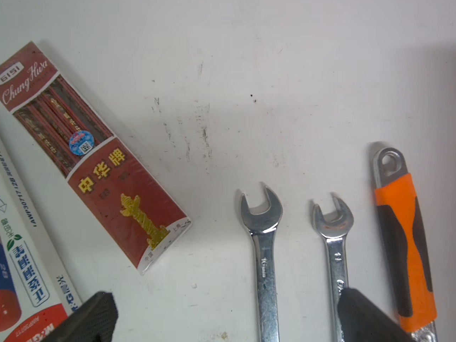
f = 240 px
Compute the distance along the gripper's forward axis from the finger tips to the orange-and-black handle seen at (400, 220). Answer in m. No need to be exact. Answer: 0.07
Which way to the orange-and-black handle from the tool tip, left or right? Answer: right
How far must I push the gripper forward so the fingertips line up with the big silver metal wrench seen at (262, 223)? Answer in m. No need to be exact. Answer: 0.08
